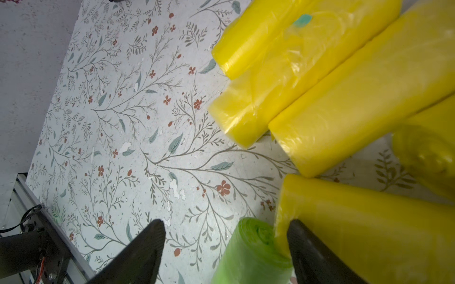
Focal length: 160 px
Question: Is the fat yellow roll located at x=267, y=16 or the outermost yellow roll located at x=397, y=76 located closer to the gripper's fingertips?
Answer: outermost yellow roll

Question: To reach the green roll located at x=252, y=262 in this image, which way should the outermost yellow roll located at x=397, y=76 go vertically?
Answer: down

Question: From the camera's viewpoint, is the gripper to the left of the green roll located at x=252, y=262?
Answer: yes

